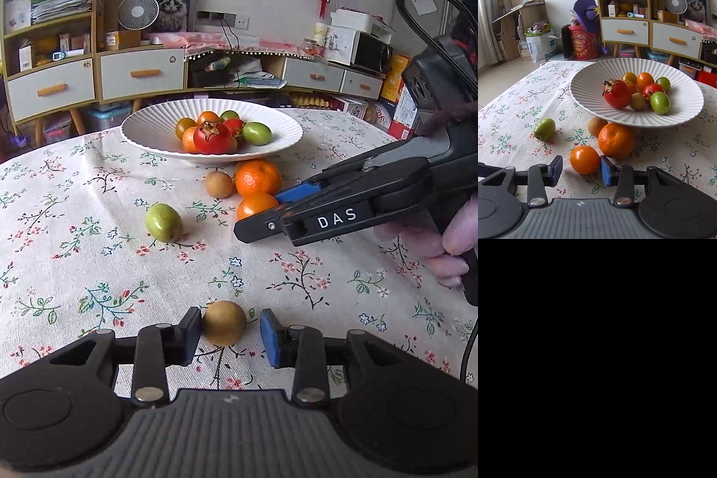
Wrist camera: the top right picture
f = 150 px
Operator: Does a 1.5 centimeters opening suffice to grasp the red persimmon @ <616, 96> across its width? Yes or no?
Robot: No
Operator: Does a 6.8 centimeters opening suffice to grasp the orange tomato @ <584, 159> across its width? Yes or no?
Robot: Yes
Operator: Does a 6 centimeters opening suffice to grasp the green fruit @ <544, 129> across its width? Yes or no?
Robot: Yes
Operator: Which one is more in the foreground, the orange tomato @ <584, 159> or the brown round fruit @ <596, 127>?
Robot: orange tomato
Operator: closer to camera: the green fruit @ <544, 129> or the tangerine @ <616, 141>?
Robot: tangerine
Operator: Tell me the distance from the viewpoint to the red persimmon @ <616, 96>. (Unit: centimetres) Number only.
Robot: 17.3
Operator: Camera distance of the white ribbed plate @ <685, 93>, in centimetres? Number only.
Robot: 17.8
